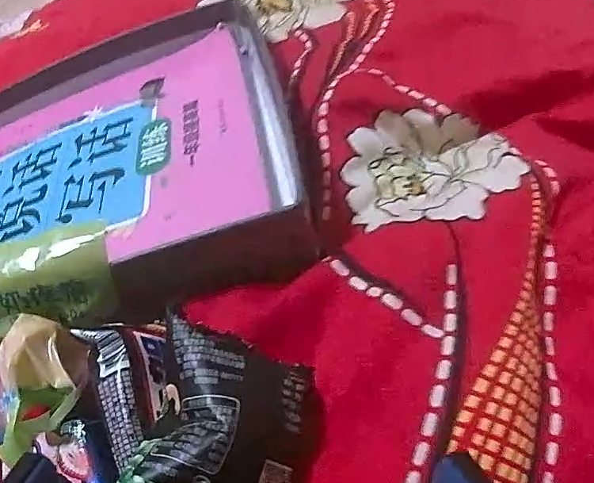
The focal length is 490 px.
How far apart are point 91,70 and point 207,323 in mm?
254

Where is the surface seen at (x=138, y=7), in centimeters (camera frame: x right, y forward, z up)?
(-15.6, 44.8, 25.0)

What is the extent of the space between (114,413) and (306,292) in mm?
73

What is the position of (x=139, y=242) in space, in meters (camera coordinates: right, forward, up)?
(-0.068, 0.206, 0.001)

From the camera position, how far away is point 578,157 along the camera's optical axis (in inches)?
7.97

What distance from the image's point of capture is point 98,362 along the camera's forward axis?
0.457 ft

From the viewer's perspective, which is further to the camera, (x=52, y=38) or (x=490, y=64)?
(x=52, y=38)

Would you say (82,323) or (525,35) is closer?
(82,323)

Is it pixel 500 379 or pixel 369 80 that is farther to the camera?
pixel 369 80

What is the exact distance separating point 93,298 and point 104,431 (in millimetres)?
48

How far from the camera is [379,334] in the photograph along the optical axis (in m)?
0.151

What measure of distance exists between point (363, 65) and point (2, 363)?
0.736 feet

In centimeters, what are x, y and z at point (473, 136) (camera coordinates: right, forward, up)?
(8.8, 23.0, 5.5)

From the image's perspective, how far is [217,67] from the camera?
289 mm

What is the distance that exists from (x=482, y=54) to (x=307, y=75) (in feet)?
0.322

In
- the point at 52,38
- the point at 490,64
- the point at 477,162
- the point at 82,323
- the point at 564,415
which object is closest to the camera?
the point at 564,415

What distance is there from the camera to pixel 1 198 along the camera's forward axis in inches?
10.24

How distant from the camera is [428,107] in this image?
22.9cm

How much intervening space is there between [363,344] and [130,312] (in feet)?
0.275

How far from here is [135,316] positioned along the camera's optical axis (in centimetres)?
17.0

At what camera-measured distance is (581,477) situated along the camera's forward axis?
0.116m

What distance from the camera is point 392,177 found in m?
0.226

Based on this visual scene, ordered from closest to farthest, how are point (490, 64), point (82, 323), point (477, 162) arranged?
point (82, 323), point (477, 162), point (490, 64)
